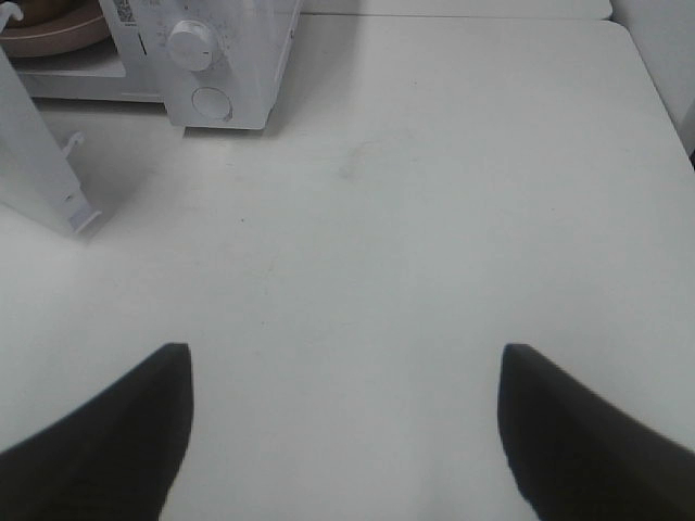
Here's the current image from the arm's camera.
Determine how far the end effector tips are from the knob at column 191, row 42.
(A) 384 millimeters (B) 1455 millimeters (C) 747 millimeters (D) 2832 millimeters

(A) 384 millimeters

